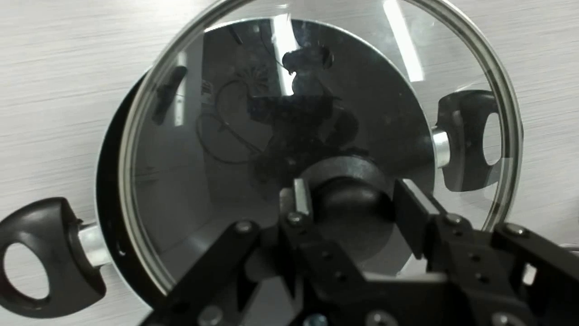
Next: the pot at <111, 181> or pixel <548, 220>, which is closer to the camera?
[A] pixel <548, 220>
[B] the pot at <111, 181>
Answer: [B] the pot at <111, 181>
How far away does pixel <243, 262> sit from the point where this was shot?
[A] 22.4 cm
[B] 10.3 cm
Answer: [B] 10.3 cm
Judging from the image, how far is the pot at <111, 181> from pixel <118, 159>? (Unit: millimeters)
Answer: 20 mm
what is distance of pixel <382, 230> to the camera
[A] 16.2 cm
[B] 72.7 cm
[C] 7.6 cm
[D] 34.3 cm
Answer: [A] 16.2 cm
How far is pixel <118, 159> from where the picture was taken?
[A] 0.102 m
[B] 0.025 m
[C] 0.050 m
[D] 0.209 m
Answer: [D] 0.209 m
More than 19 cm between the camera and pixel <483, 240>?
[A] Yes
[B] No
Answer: [B] No
